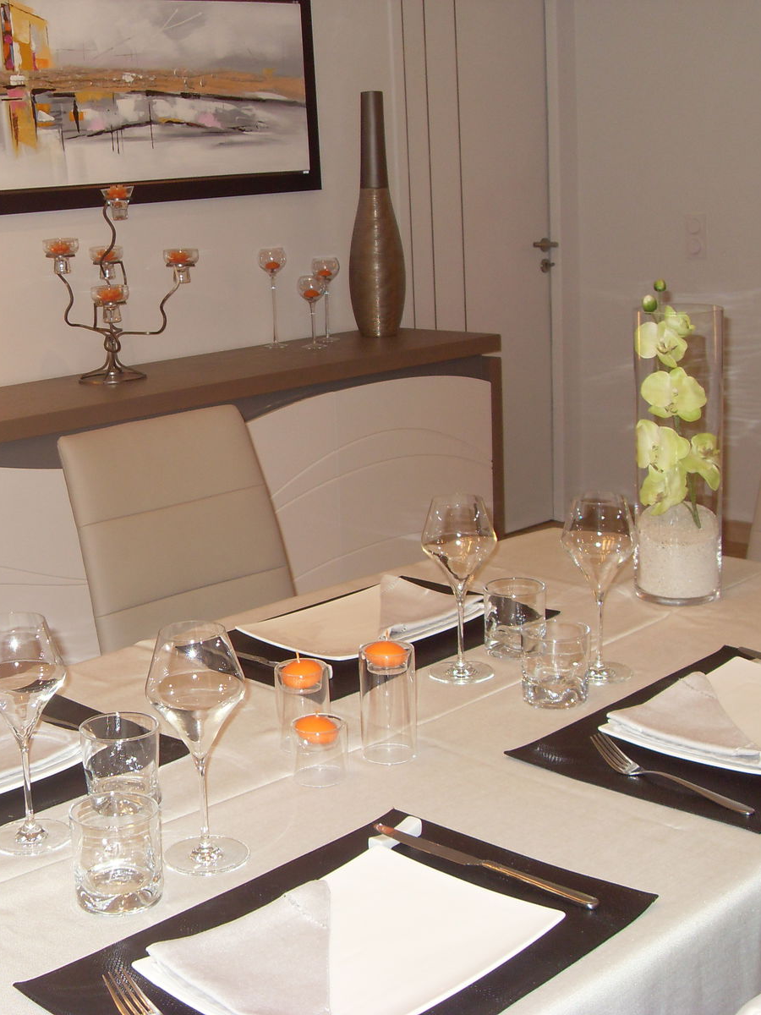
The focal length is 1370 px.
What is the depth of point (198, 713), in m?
1.19
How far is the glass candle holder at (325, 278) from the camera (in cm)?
428.3
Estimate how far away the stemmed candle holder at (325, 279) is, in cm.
428.3
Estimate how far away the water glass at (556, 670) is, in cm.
158.5
